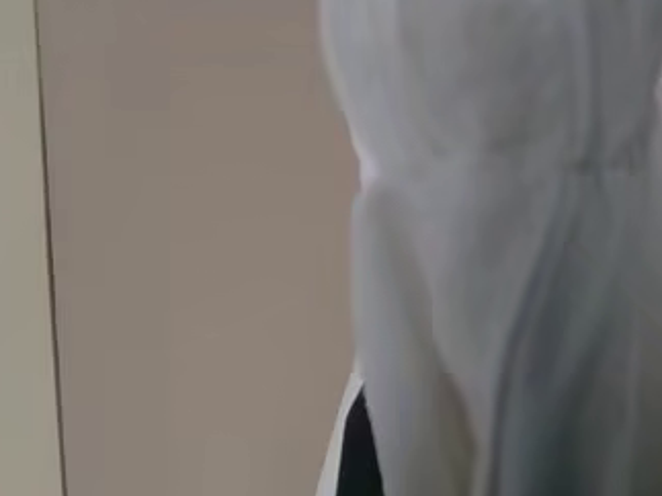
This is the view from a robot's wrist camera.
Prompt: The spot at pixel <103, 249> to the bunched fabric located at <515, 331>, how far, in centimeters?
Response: About 21.2 centimeters

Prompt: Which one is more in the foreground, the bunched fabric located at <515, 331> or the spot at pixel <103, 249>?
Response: The bunched fabric located at <515, 331>

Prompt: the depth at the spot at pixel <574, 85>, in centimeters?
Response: About 8.0 centimeters

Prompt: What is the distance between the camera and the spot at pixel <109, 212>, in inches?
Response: About 10.7 inches

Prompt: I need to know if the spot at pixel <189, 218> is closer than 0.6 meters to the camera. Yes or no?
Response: Yes

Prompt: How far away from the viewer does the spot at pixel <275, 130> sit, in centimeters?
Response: About 24.6 centimeters

